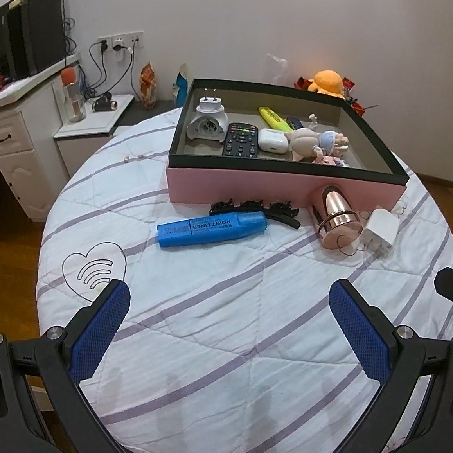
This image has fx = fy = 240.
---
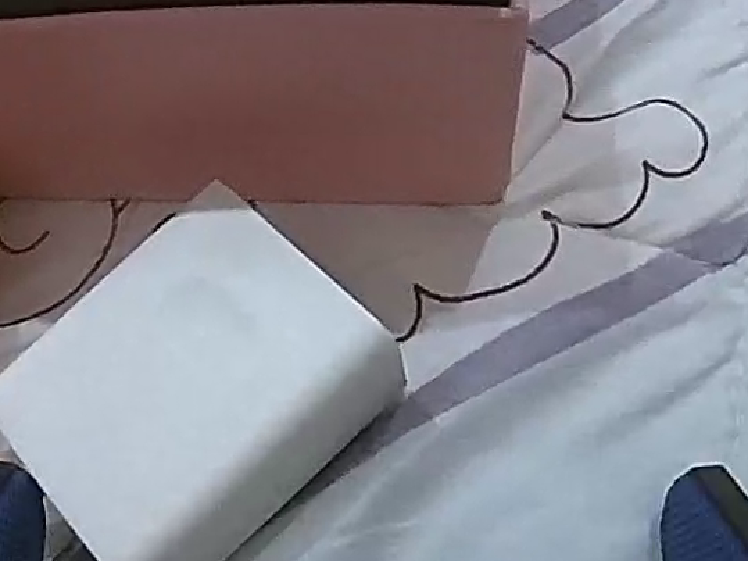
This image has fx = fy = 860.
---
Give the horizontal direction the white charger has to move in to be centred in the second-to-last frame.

left

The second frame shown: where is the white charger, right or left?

left

